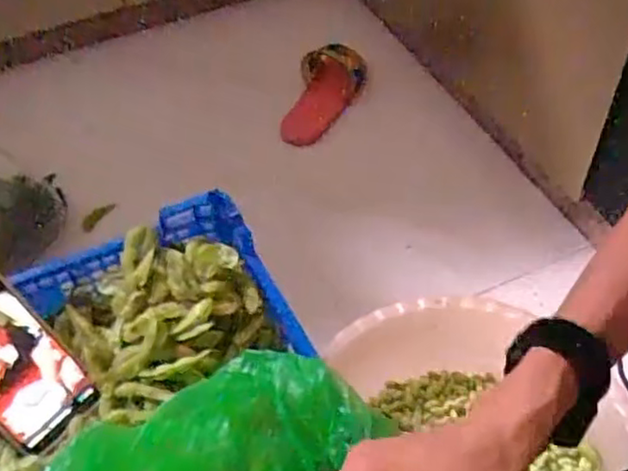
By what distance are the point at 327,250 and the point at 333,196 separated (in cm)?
8.1

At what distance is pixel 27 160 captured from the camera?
3.023ft

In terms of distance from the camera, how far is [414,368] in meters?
0.729

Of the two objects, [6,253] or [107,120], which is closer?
[6,253]

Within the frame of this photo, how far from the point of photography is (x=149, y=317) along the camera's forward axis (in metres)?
0.529

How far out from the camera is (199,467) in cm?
45.8

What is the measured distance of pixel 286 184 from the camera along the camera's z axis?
3.153 ft

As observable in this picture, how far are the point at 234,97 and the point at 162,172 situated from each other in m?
0.164

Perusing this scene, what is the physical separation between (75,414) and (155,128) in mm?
545

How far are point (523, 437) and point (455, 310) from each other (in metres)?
0.371

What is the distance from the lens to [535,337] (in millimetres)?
375

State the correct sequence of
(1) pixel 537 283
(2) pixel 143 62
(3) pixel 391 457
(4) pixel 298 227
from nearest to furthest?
1. (3) pixel 391 457
2. (1) pixel 537 283
3. (4) pixel 298 227
4. (2) pixel 143 62

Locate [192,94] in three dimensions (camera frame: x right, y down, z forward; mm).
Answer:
(-185, -216, 1012)

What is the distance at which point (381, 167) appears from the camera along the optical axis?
37.79 inches

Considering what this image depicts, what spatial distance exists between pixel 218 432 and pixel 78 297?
0.199 meters

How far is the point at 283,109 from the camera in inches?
40.51

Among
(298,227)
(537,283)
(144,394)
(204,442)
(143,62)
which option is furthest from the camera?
(143,62)

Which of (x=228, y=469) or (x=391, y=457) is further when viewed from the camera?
(x=228, y=469)

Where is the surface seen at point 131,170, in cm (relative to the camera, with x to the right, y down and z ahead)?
(-26.7, -9.6, 97.3)

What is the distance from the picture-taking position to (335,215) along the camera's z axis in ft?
3.146

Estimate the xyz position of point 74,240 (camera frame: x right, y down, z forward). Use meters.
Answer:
(-0.334, 0.006, 0.932)

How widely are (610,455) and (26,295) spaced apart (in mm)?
546

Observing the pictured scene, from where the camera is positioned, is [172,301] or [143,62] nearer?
[172,301]
